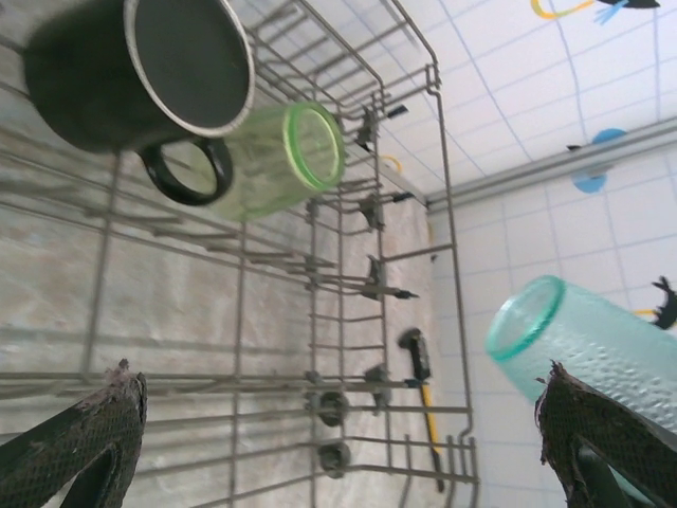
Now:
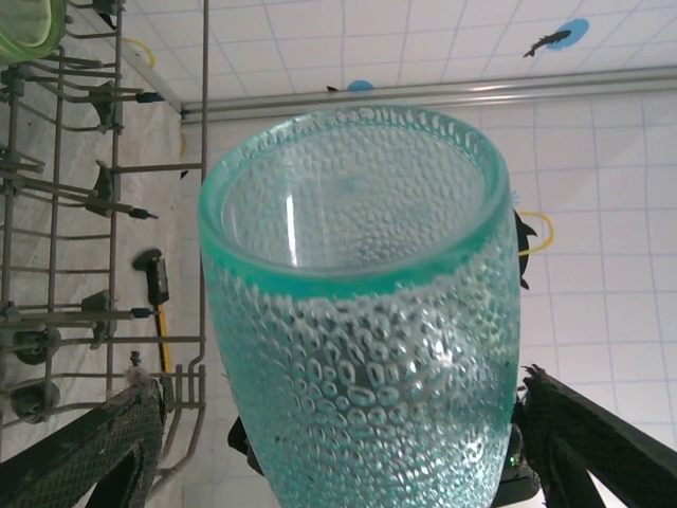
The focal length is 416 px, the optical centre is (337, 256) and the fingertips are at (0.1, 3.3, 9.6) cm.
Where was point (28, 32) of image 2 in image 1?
[326, 171]
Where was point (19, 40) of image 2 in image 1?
[321, 178]
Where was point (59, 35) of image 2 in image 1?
[343, 168]
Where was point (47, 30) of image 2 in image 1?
[336, 166]
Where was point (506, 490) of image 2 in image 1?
out of view
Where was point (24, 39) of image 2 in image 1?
[324, 176]
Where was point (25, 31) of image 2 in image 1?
[325, 170]
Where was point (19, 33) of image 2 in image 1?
[321, 173]
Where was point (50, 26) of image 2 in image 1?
[338, 163]
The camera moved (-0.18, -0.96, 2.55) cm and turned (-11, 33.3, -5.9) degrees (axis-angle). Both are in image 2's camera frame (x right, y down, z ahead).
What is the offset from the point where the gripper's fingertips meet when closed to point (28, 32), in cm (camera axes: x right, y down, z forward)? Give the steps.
Match in image 1: (326, 171)
Lens distortion: small, but the shift is too small to rely on once the turn is undone
Depth by eye: about 20.9 cm
Right of the camera: about -15.7 cm
Down from the camera: about -11.4 cm
From the fingertips = (right, down, depth) - fingertips = (-15.7, -11.4, 20.9) - (0.1, 3.3, 9.6) = (-15.8, -14.7, 11.3) cm
Would closing now pinch that exact spot? no
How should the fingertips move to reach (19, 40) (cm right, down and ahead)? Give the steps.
Match in image 1: (321, 178)
Lens distortion: small, but the shift is too small to rely on once the turn is undone
Depth by eye: about 20.3 cm
Right of the camera: about -15.7 cm
Down from the camera: about -10.6 cm
From the fingertips = (right, down, depth) - fingertips = (-15.7, -10.6, 20.3) - (0.1, 3.3, 9.6) = (-15.8, -13.9, 10.7) cm
Would closing now pinch that exact spot? no
